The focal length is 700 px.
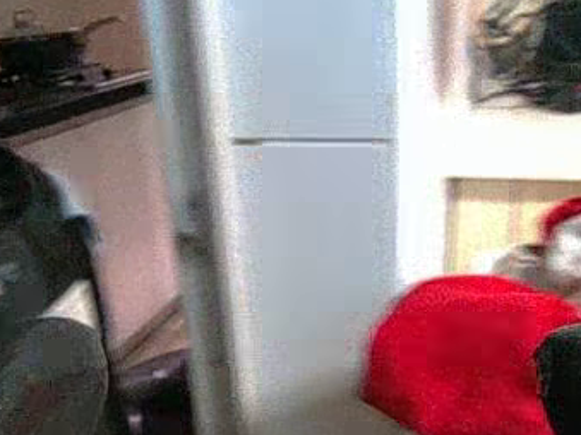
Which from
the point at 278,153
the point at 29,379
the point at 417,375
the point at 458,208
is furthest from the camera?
the point at 458,208

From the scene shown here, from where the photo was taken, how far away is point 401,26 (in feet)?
1.511

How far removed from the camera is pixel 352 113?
0.487 meters

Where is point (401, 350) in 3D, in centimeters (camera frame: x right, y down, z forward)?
(6.1, 7.3, 37.8)

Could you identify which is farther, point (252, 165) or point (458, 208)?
point (458, 208)

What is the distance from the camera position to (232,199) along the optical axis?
0.535 meters

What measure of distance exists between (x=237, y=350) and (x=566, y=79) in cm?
54.4

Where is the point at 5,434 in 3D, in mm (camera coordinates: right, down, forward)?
(-28, 22, 67)

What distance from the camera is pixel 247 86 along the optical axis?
1.645 ft

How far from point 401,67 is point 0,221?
0.908 feet

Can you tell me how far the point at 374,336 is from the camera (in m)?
0.392

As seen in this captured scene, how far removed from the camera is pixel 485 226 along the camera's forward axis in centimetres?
74.7

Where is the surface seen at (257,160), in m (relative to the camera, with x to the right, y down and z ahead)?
(-0.024, -0.040, 0.519)

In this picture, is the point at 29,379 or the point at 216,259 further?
the point at 216,259

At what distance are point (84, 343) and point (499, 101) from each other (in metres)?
0.865

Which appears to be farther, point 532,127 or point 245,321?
point 532,127

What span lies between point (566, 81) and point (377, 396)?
61.6 cm

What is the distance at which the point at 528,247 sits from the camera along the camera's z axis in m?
0.511

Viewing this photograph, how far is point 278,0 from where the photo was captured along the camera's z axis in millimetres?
474

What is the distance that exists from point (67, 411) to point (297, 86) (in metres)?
0.423

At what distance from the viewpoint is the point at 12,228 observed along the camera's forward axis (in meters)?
0.429

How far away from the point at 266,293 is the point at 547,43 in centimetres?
65.8

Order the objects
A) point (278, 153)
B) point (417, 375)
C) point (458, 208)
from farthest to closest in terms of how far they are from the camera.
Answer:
point (458, 208) > point (278, 153) > point (417, 375)
